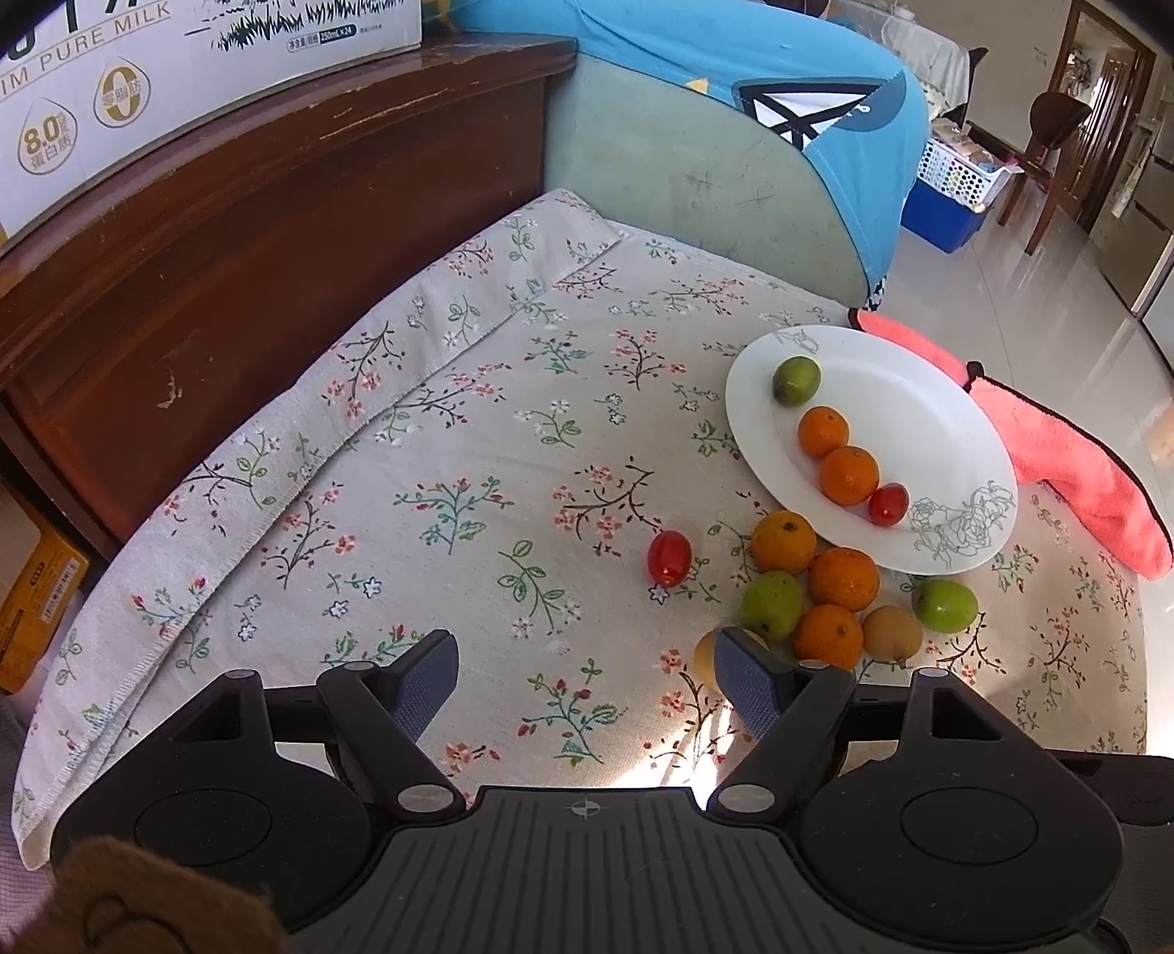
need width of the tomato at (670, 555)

The tomato at (670, 555): about 20 millimeters.

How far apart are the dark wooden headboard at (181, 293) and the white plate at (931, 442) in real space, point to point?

About 432 millimeters.

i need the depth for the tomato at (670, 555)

Somewhere near 239 millimeters.

